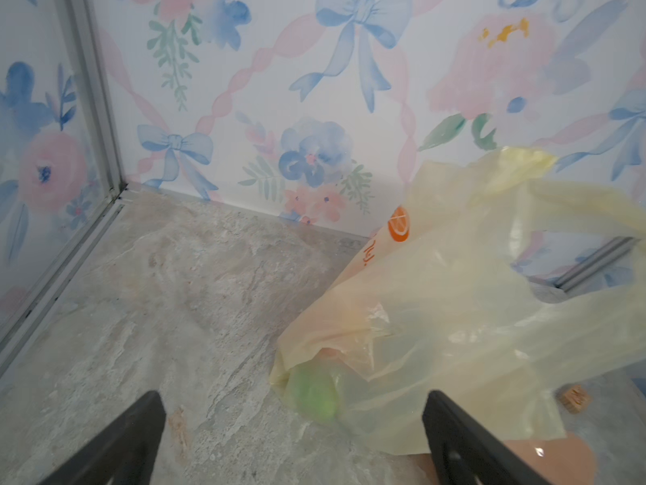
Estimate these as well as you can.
How far from the camera would you say the spot at pixel (172, 344) is? Use cm. -> 36.0
Which of these is closer to the viewer: the spot at pixel (308, 338) or the spot at pixel (103, 269)? -> spot at pixel (308, 338)
I want the one farther from the camera, the spot at pixel (355, 395) or the spot at pixel (115, 172). -> spot at pixel (115, 172)
Where along the depth axis is the spot at pixel (240, 414), counting from the camera? Use cm. -> 33.7
How far does the camera sit from the spot at pixel (590, 300)? Use cm. -> 23.4
The spot at pixel (590, 300) is how far from the spot at pixel (240, 414)? Use cm. -> 37.2
